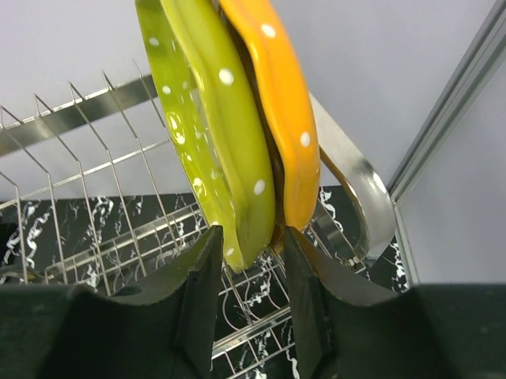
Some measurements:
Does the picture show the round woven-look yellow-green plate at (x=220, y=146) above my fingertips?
Yes.
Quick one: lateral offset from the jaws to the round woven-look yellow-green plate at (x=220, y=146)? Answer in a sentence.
Compared with the fingertips, the round woven-look yellow-green plate at (x=220, y=146) sits off to the side by 1.2 cm left.
